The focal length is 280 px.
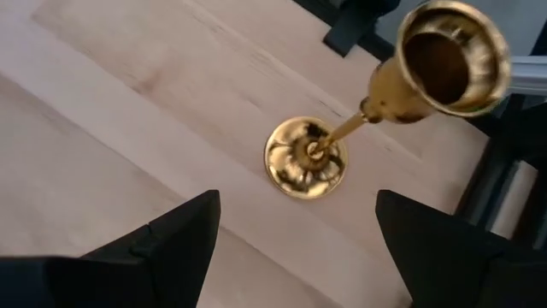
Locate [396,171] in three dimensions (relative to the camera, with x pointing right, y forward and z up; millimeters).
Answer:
(103, 236, -12)

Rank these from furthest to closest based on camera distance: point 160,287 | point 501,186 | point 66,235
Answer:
point 501,186 → point 66,235 → point 160,287

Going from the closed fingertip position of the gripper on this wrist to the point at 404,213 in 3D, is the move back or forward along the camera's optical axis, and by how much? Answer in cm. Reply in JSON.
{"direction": "back", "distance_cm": 2.3}

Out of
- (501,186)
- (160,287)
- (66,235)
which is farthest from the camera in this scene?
(501,186)

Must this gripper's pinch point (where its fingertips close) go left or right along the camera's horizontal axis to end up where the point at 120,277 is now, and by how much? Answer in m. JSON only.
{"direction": "left", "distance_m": 0.038}

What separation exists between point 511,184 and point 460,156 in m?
0.046

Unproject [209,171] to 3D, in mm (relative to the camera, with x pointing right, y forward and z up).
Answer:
(-51, 215, -11)

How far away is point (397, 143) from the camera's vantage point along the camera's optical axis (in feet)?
0.791

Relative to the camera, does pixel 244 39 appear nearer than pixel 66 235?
No

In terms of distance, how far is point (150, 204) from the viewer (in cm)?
20.5

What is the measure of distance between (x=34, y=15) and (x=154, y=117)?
0.417ft

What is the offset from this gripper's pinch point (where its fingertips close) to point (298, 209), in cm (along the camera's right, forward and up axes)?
(0.8, 10.9, -2.2)

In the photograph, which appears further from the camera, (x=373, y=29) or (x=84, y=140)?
(x=373, y=29)

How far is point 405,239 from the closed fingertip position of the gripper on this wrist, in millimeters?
39

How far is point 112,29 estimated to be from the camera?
226mm

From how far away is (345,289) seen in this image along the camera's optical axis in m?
0.212

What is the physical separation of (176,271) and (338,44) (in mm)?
233

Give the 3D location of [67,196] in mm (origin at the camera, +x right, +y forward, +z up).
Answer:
(-150, 198, -28)

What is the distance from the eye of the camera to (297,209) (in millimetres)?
219

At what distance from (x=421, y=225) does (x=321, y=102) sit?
0.174 metres

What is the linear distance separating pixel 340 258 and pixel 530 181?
18.8 centimetres

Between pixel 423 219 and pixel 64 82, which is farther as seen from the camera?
pixel 64 82

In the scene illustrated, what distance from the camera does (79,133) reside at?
20.7cm

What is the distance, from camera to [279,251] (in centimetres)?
21.1

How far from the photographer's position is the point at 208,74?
0.229 metres

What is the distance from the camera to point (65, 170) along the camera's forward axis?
0.201 meters

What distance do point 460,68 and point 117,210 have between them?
0.715 ft
